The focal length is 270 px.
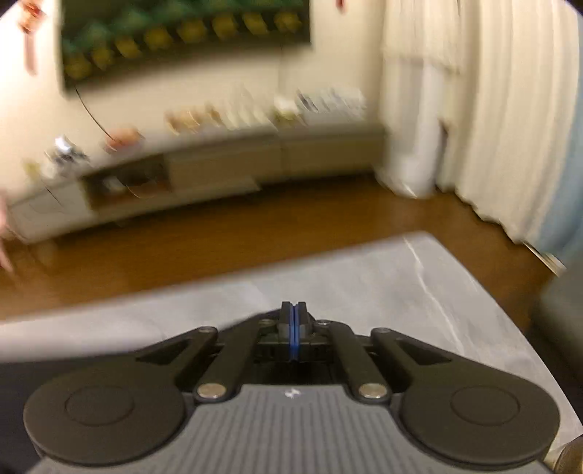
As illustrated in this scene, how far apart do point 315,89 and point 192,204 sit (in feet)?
3.310

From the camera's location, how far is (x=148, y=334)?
31.4 cm

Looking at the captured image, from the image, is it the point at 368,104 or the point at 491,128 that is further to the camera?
the point at 368,104

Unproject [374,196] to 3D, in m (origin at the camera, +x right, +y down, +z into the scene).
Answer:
(0.469, -0.311, 1.532)

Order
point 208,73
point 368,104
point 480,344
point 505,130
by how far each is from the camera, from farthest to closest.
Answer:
point 368,104, point 208,73, point 505,130, point 480,344

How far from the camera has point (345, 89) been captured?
4.809 feet

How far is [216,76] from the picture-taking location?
1235mm

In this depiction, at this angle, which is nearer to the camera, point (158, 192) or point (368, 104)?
point (158, 192)

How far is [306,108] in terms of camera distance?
1398 mm

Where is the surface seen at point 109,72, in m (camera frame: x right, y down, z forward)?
(-0.967, -0.924, 0.931)

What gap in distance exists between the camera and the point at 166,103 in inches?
48.86

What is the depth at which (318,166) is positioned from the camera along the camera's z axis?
4.443ft

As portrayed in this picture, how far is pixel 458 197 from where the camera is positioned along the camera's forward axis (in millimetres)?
1527

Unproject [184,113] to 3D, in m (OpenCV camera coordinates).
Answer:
(-0.626, -0.769, 1.312)

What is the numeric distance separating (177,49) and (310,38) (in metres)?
0.705

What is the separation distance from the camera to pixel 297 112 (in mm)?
1391

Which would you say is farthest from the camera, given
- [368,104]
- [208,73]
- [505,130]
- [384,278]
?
[368,104]

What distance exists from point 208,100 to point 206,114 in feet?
0.273

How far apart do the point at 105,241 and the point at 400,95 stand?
184.2 centimetres

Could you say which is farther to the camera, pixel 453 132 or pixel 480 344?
pixel 453 132

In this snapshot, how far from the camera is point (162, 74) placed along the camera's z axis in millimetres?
1131

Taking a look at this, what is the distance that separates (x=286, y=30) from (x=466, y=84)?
1.039 m

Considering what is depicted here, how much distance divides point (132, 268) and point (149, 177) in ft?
1.840
